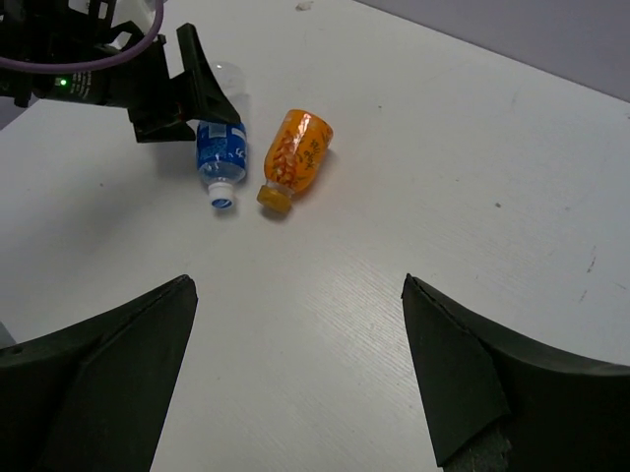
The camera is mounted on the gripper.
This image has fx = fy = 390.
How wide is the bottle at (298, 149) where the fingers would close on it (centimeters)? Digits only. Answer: 6.0
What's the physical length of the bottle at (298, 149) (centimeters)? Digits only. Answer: 11.9
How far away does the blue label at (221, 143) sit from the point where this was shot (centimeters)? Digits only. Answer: 47.1
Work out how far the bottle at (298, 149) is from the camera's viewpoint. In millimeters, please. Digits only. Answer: 443
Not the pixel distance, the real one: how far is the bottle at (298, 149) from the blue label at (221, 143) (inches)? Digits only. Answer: 3.9
